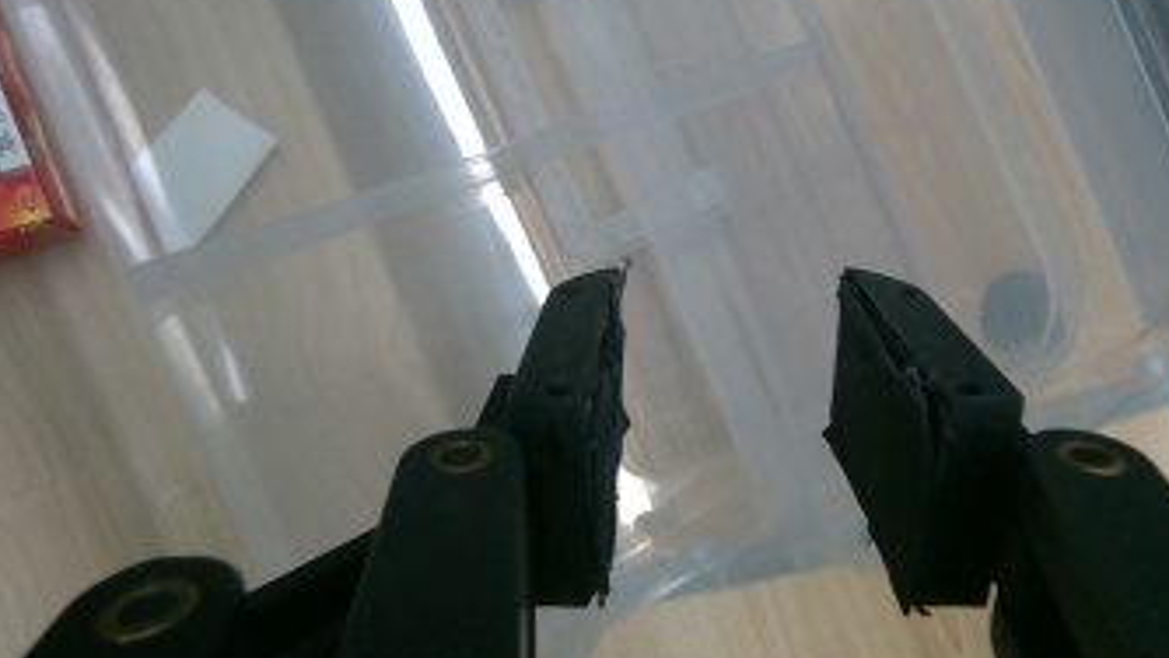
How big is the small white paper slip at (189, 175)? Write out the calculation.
Real span ≈ 4.5 cm
Edges: (151, 218), (244, 117)
Span in the image = √((244 - 151)² + (218 - 117)²) = 137 px
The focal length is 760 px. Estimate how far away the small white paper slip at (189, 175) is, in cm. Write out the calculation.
Distance from the camera = focal length × real span / span in the image = 760 × 4.5 / 137 = 25.0 cm
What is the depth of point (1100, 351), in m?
0.37
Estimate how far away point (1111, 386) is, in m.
0.37
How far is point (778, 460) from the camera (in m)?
0.31
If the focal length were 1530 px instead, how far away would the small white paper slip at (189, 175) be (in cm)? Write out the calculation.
Distance from the camera = focal length × real span / span in the image = 1530 × 4.5 / 137 = 50.3 cm
